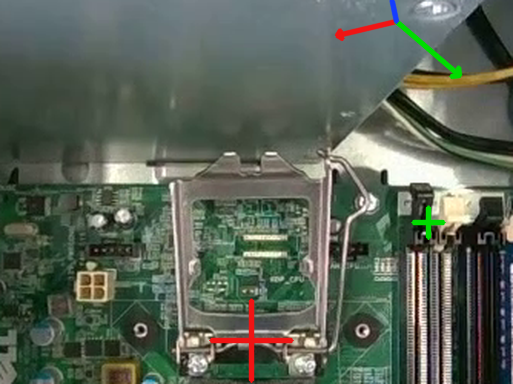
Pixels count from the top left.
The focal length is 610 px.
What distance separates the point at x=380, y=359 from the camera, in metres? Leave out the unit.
0.205

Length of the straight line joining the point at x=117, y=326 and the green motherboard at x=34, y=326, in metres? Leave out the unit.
0.027

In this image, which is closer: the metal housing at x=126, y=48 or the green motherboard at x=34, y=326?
metal housing

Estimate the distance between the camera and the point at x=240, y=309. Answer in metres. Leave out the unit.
0.205

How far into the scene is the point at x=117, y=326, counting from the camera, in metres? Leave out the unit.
0.202

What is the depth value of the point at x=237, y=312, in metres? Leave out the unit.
0.204

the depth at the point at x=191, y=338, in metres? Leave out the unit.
0.199

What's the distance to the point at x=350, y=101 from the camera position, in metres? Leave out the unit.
0.133

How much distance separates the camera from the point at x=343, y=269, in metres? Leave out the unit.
0.204

